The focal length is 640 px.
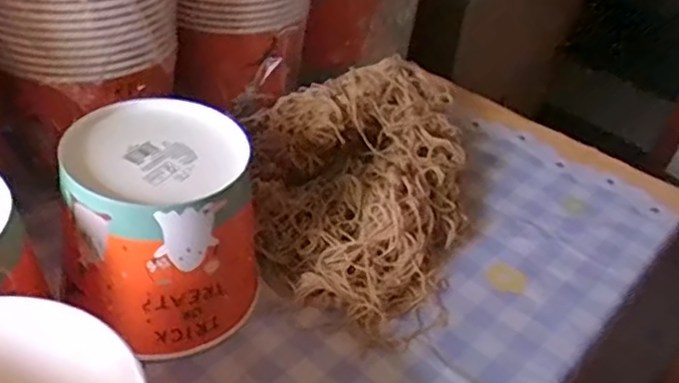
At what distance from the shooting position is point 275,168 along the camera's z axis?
1.983ft

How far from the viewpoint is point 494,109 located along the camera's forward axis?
2.767ft

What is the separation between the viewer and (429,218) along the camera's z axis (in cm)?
57.1

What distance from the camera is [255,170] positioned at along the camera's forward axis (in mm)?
602

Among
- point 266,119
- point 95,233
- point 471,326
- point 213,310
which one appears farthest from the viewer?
point 266,119

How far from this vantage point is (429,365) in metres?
0.499

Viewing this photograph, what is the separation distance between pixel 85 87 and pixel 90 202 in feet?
0.500

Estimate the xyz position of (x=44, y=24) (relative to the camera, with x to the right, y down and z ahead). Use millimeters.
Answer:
(-225, -128, 476)

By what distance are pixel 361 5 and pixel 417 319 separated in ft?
1.401

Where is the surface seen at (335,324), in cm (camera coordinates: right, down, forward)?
(-0.3, 10.9, 51.9)

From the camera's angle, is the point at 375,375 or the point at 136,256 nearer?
the point at 136,256

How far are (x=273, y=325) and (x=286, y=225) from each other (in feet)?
0.296

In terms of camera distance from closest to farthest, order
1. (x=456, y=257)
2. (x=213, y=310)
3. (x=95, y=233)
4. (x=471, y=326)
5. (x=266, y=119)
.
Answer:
1. (x=95, y=233)
2. (x=213, y=310)
3. (x=471, y=326)
4. (x=456, y=257)
5. (x=266, y=119)

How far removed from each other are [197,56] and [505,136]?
0.383 m

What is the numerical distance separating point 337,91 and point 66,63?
10.53 inches

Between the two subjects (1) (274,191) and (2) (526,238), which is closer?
(1) (274,191)

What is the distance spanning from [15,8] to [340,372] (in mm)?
367

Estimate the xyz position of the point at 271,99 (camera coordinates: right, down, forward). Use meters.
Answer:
(-0.072, -0.098, 0.673)

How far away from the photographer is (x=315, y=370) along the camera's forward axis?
18.98 inches

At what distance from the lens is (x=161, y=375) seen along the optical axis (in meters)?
0.459

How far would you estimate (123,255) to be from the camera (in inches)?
16.38

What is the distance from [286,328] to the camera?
1.685 feet

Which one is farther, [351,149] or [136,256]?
[351,149]
